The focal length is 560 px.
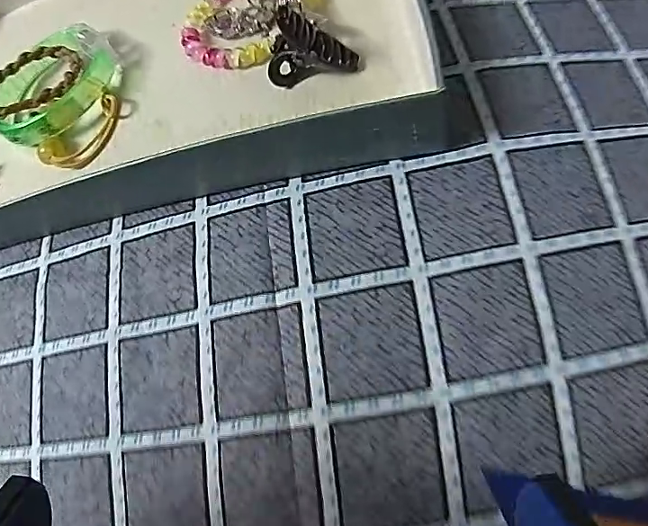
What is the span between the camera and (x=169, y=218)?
0.22 m

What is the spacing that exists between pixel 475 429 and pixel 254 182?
12.0 cm

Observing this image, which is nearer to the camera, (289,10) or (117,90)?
(289,10)

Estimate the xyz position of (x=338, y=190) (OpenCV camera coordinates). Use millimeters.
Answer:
(6, -27, 204)

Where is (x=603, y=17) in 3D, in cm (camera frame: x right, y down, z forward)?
(13.1, -11.8, 21.8)

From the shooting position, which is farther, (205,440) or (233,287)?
(233,287)

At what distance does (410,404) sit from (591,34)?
0.18 meters

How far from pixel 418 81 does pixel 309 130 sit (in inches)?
2.46

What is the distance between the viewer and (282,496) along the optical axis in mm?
164

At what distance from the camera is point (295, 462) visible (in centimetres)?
16.8

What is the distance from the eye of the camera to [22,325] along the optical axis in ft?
0.69

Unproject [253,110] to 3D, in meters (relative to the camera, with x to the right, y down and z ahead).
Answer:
(-0.029, -0.064, 0.225)

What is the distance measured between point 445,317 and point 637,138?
11.0 cm

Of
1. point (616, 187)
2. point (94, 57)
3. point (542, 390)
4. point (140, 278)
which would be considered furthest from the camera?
point (94, 57)

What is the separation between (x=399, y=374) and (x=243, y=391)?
0.171 feet

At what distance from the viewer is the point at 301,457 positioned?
16.8 cm

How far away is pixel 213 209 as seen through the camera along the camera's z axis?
0.21m

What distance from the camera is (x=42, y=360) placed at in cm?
20.3

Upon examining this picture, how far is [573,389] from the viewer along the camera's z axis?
160 millimetres

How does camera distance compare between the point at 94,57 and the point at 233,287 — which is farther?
the point at 94,57

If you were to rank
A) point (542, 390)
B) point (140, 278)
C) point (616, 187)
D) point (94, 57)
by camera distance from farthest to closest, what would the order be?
point (94, 57)
point (140, 278)
point (616, 187)
point (542, 390)

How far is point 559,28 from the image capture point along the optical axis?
0.22 metres

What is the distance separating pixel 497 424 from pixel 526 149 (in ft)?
0.33
